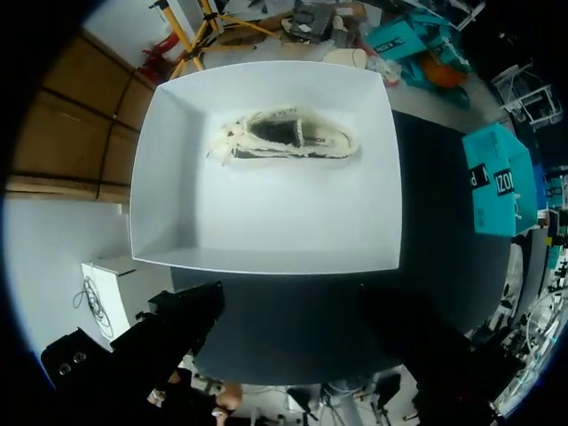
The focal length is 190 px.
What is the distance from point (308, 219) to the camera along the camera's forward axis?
0.346 meters

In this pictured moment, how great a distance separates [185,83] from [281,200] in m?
0.279

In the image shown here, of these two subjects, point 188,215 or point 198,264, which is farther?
point 188,215

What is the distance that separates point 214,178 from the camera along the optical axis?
1.134ft

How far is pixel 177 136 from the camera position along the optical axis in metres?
0.300

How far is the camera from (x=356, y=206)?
0.343 meters

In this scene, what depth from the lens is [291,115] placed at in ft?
0.885

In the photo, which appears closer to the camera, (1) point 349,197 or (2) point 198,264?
(2) point 198,264

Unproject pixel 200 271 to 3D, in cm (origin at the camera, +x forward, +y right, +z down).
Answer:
(34.6, -18.5, 10.7)

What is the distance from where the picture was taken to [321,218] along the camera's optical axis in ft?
1.133

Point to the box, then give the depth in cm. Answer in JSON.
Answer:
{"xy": [267, 223], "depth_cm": 34.6}

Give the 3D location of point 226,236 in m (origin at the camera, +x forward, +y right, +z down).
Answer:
(0.347, -0.121, 0.033)

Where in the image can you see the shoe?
[284, 141]

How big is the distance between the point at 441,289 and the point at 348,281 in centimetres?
28.8

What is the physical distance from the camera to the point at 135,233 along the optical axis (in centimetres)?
21.5

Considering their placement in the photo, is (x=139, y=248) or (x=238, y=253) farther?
(x=238, y=253)

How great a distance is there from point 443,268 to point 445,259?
24 millimetres

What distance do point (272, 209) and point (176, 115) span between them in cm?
26.9

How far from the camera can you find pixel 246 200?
346mm
